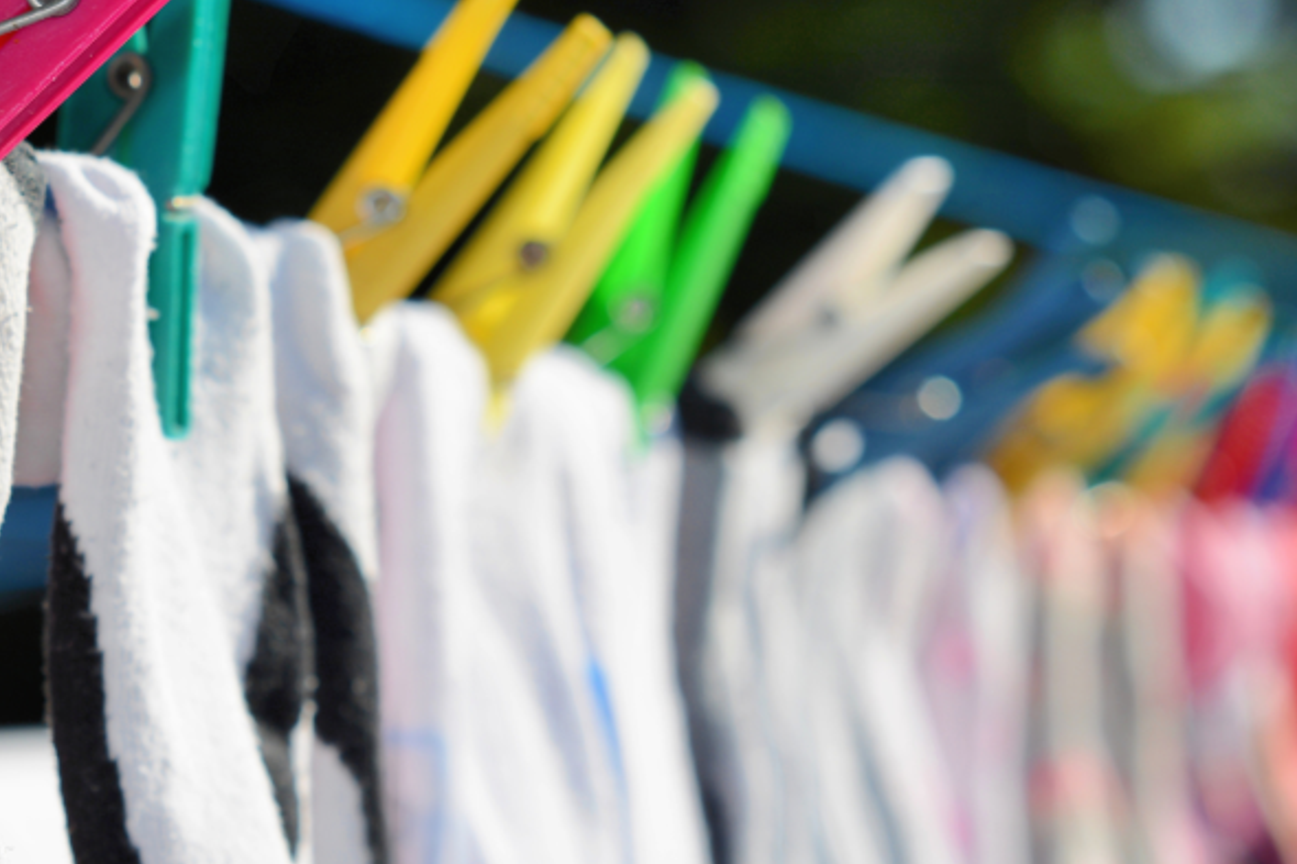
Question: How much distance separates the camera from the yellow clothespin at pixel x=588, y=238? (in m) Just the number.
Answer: 0.474

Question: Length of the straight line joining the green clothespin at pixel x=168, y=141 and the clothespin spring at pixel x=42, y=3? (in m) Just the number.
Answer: 0.052

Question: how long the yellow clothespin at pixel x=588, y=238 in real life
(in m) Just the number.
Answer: 0.068

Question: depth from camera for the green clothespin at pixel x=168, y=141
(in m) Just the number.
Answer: 0.387

